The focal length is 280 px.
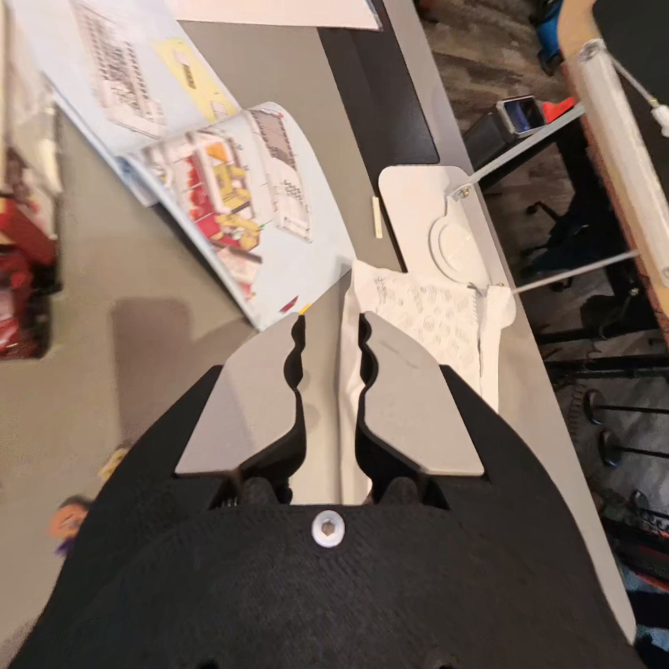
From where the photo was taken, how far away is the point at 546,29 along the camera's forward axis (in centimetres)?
258.2

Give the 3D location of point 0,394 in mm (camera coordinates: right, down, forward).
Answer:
(-198, 36, 166)

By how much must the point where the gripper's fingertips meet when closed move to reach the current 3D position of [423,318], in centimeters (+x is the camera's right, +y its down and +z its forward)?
(9.6, -0.9, 15.4)

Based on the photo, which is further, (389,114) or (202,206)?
(389,114)

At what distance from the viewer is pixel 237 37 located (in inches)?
10.85

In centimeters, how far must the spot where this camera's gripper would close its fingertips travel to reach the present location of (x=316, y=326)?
11.7

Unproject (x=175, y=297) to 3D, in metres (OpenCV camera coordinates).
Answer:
(-0.121, -0.028, 0.214)

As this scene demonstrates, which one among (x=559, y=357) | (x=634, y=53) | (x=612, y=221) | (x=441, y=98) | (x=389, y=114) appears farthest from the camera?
(x=559, y=357)

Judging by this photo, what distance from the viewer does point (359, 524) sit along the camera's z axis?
5.1 centimetres

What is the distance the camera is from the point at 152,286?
0.209 m

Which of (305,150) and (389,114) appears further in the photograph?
(389,114)

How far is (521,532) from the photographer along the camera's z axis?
2.08 inches

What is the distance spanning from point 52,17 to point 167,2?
0.096 metres

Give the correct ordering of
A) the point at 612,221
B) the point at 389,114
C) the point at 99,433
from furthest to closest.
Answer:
the point at 612,221
the point at 389,114
the point at 99,433

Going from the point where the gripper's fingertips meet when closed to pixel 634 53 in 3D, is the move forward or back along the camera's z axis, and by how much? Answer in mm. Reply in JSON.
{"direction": "forward", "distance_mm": 75}

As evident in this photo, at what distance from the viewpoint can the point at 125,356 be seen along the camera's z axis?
0.195 meters

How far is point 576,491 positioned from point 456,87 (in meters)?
2.532

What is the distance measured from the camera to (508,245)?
1.873 metres

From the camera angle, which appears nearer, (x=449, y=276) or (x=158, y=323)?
(x=158, y=323)

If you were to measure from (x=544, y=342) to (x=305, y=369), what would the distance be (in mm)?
1934

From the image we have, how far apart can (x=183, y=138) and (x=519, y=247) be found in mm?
2253

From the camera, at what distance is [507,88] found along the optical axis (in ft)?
7.424

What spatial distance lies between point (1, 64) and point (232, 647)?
0.831ft

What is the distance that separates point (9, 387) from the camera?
0.168 meters

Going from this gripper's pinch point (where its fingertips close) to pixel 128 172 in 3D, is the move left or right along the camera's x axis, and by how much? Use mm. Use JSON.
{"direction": "left", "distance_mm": 146}

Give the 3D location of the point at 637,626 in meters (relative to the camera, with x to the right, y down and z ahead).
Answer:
(1.504, 1.448, 1.391)

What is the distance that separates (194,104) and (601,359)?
200.3 cm
